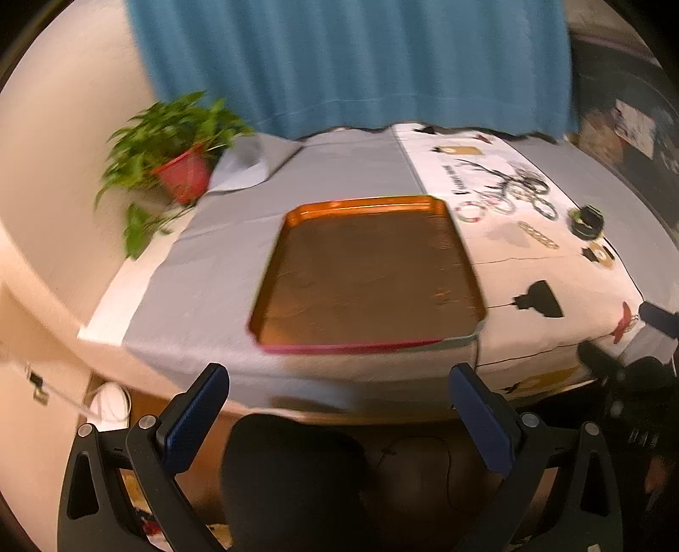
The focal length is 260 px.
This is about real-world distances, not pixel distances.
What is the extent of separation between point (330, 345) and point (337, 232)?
0.18 m

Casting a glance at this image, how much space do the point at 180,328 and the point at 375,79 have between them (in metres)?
0.71

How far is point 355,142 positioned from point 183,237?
19.55 inches

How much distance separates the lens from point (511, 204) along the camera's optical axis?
0.35 m

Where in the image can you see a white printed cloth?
(564, 289)

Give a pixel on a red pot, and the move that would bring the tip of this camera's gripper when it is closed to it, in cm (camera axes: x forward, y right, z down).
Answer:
[182,174], offset (37.7, -37.4, -30.9)

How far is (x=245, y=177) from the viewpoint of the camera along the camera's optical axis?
582 millimetres

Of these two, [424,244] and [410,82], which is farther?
[410,82]

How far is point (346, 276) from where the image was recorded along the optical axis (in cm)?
31.8

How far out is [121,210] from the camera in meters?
0.48

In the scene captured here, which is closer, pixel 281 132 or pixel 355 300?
pixel 355 300

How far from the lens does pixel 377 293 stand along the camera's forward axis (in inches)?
11.51

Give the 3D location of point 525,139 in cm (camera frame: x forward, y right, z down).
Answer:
(55.0, 57.4, -45.5)

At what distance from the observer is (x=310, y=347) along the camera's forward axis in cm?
24.9

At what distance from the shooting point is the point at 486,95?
0.47 meters

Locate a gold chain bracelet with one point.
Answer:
(537,235)

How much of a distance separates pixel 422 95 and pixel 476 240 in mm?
532

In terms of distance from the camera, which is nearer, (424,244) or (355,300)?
(355,300)

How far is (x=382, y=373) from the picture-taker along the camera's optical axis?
25.0 centimetres

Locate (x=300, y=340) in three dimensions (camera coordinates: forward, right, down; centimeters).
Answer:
(27.4, -4.0, 5.6)
